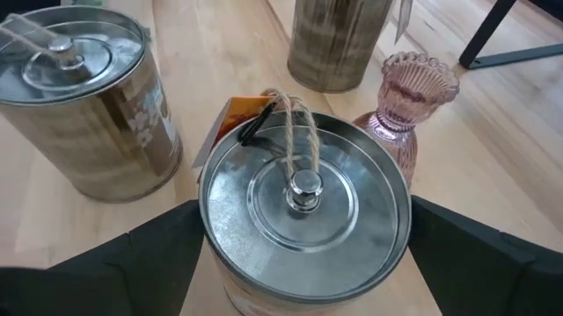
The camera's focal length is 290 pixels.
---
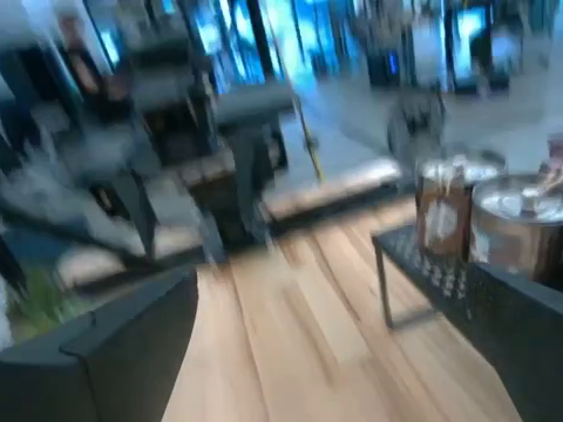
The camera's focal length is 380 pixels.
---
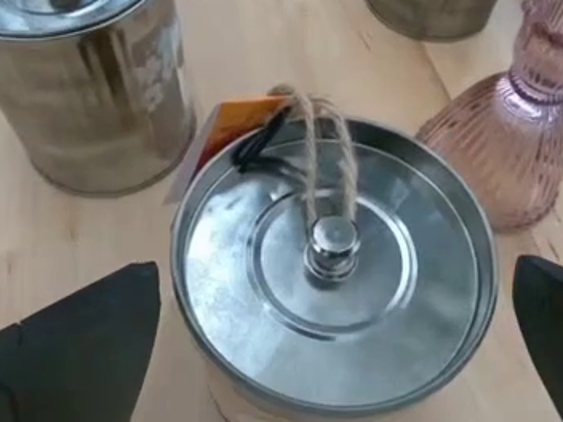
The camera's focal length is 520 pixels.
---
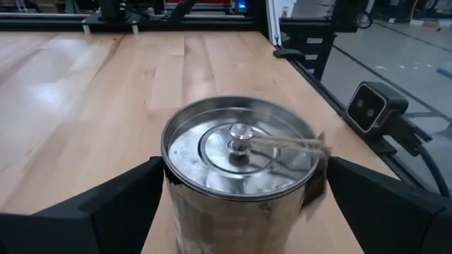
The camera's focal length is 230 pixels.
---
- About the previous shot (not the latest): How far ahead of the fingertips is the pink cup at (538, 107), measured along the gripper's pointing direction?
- approx. 9.9 centimeters
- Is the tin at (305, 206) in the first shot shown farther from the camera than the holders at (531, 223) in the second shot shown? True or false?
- false
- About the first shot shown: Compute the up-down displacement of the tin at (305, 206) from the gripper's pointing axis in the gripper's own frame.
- up 0.5 centimeters
